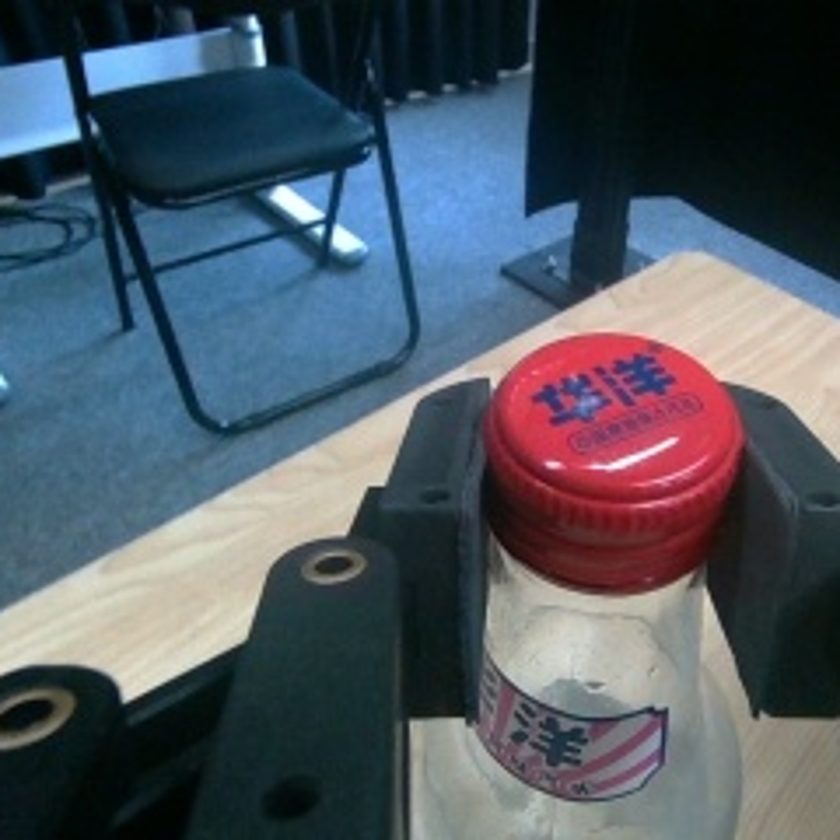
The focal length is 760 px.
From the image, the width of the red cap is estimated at 1 inch.
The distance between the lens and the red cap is 3 inches.
